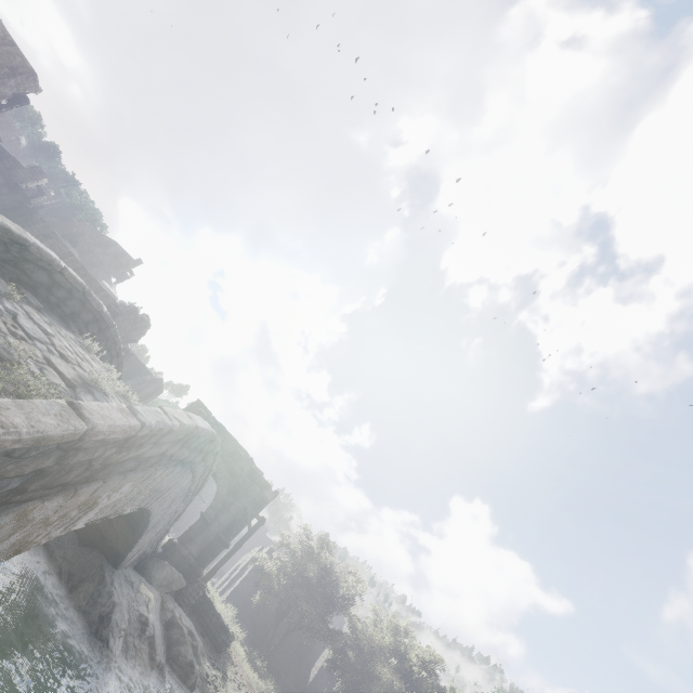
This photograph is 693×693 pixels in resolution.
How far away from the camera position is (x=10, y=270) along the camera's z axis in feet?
17.3

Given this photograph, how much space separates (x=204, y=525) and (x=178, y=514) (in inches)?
379

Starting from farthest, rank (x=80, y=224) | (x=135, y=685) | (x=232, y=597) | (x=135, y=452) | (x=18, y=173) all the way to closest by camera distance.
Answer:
(x=80, y=224)
(x=18, y=173)
(x=232, y=597)
(x=135, y=685)
(x=135, y=452)

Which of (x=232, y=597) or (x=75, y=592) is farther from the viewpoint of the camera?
(x=232, y=597)

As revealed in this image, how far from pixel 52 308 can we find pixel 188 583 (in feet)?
51.4

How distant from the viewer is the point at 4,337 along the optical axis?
4.01 meters

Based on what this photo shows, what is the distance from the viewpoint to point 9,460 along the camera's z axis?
237 cm

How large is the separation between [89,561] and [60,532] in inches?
256

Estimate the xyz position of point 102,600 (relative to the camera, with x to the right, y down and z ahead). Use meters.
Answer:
(-5.75, 5.98, 8.16)

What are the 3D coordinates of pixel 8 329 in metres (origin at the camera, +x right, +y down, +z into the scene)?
(-4.09, -0.20, 4.19)

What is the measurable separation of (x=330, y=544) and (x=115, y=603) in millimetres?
22357

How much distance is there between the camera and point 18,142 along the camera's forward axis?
5744 cm

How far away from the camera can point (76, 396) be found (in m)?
4.29

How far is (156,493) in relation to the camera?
600 centimetres

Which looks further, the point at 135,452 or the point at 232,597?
the point at 232,597

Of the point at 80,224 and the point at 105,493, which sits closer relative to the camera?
the point at 105,493

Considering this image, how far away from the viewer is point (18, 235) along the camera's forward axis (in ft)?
16.3

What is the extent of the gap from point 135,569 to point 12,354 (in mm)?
11546

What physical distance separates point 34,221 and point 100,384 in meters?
42.7

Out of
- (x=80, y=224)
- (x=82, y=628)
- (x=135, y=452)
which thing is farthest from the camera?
(x=80, y=224)

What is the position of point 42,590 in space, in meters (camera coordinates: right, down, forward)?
(-6.89, 5.54, 7.86)

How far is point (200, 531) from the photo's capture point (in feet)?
59.5

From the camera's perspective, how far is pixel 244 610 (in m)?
30.2
